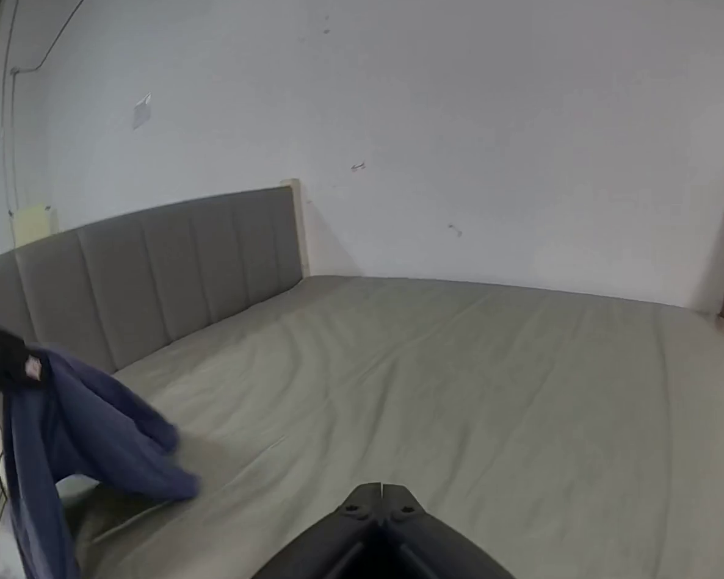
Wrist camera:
Input: Give the depth of the surface at [525, 79] relative to the camera. Report lengths in millimeters. Answer in a sentence.
Output: Along the camera's viewing axis, the surface at [525, 79] is 859 millimetres out.
Input: For this image, is the camera closer to the surface at [333, 313] or not, when compared with the surface at [253, 471]? Yes or no?
Output: No.
Input: between the surface at [293, 82] and the surface at [620, 432] which is further from camera
Answer in a sentence.
Output: For the surface at [293, 82] versus the surface at [620, 432], the deeper object is the surface at [293, 82].
